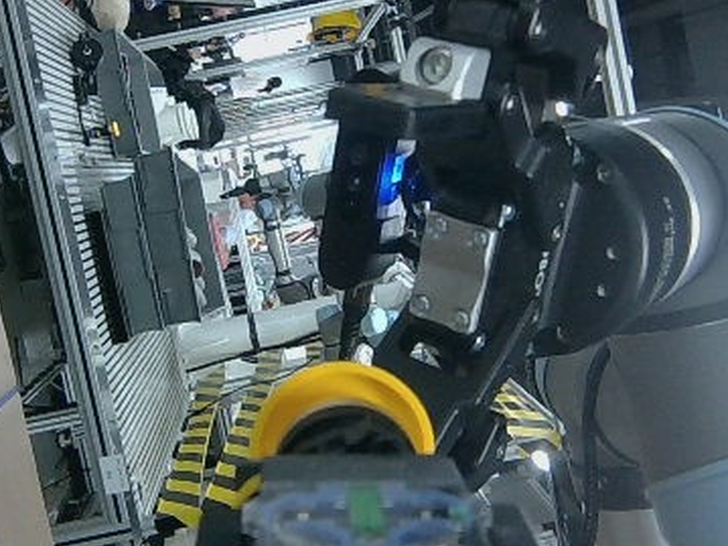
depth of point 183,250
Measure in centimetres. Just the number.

222

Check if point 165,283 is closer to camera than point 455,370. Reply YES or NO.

NO

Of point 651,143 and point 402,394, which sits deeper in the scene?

point 651,143

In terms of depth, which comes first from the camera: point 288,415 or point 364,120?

point 288,415

